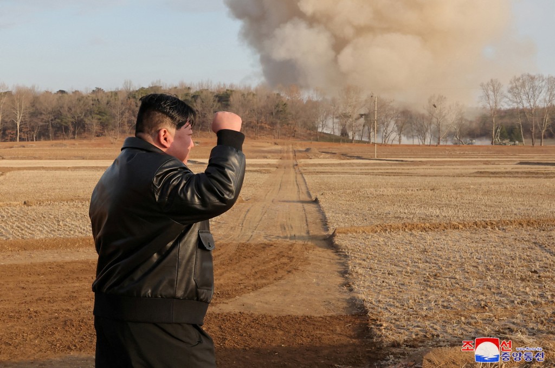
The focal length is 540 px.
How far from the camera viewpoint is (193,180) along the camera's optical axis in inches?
87.0

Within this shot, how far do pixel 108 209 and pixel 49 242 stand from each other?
34.2 ft

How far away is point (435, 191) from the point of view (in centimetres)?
2264

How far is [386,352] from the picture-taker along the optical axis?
5523 millimetres

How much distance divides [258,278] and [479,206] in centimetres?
1097

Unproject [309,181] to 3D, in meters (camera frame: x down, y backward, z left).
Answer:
(-0.12, -29.09, -1.71)

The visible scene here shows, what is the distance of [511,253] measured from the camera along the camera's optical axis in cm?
1034

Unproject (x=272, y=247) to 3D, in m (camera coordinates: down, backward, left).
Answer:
(1.37, -11.59, 0.11)

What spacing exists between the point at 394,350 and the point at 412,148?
232 ft

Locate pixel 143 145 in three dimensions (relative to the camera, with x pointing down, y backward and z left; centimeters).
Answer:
(-17, -237, 59)

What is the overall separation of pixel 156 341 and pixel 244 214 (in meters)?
14.3

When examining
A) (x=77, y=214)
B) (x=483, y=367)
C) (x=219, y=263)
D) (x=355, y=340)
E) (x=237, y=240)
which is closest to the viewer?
(x=483, y=367)

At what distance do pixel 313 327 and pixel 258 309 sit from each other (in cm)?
108

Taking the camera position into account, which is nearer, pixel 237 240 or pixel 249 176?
pixel 237 240

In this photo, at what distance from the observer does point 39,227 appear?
13.7m

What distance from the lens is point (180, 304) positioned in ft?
7.54

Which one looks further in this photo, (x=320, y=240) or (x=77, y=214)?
(x=77, y=214)

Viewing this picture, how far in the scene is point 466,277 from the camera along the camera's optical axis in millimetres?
8492

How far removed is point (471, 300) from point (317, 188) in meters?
18.1

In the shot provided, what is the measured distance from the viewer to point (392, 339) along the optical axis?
5809mm

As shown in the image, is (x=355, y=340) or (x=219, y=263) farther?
(x=219, y=263)

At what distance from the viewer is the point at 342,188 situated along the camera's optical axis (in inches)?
979

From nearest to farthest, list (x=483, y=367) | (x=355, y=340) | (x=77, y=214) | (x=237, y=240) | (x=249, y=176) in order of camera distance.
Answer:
1. (x=483, y=367)
2. (x=355, y=340)
3. (x=237, y=240)
4. (x=77, y=214)
5. (x=249, y=176)
